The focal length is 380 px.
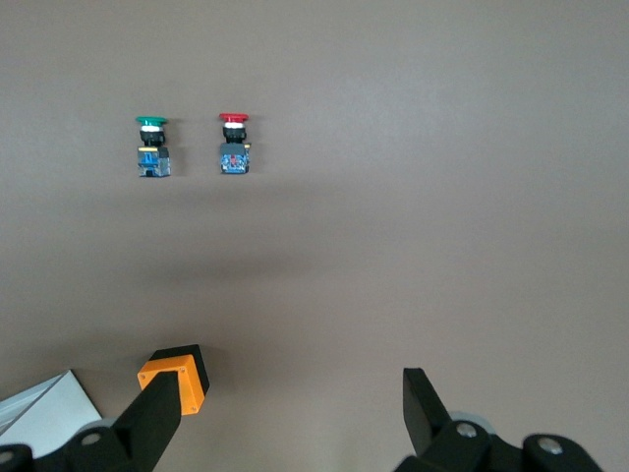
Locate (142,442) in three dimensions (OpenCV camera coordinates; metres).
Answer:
(-0.055, 0.065, 0.119)

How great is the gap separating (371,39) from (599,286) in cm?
49.6

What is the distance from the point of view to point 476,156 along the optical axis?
0.530 meters

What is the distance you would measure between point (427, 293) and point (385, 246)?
0.326 ft

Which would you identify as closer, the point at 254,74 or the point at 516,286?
the point at 254,74

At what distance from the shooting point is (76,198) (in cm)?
54.3

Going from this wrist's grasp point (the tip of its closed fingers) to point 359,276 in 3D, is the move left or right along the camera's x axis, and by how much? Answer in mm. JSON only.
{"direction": "right", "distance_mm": 74}

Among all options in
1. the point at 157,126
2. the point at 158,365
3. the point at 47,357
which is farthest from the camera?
the point at 47,357

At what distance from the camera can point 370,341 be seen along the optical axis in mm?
595

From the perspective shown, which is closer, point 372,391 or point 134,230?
point 134,230

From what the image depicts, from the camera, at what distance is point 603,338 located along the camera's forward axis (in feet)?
1.949

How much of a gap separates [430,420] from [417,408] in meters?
0.015

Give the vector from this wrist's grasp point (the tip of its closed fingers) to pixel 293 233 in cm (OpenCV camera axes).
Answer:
(-2.3, -6.6, 39.1)

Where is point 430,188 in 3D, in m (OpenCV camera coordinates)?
(0.162, -0.070, 0.540)

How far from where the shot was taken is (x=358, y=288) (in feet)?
1.885

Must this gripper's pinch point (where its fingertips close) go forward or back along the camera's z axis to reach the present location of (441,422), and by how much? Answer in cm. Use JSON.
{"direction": "back", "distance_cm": 5.0}

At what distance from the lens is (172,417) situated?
148mm

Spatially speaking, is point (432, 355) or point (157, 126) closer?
point (157, 126)

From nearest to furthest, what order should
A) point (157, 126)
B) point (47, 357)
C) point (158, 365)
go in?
1. point (157, 126)
2. point (158, 365)
3. point (47, 357)

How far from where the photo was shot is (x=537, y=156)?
0.530 metres

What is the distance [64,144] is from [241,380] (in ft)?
1.430

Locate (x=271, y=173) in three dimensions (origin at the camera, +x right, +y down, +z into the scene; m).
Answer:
(-0.063, -0.090, 0.535)

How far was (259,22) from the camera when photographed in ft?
1.609

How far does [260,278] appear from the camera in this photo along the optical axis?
22.49 inches

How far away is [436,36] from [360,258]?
315 mm

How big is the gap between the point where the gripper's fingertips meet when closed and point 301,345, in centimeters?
44.7

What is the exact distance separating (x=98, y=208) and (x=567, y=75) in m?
0.677
